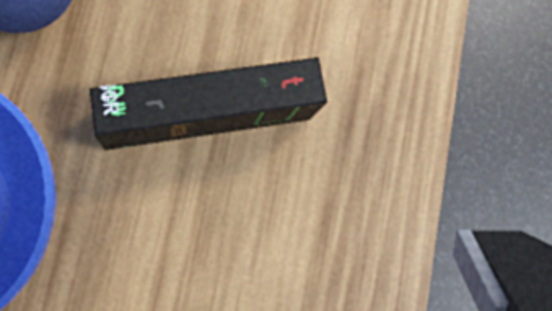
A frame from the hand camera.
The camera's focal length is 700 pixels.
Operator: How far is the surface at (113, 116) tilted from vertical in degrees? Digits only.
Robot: 90
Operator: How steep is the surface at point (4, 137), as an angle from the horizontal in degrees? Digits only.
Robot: 45
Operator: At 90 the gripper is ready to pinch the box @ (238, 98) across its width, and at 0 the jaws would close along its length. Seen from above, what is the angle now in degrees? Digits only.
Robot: 9
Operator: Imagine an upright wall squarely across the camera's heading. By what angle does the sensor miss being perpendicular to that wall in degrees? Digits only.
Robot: 11
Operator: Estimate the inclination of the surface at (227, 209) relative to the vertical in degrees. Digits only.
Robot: 90
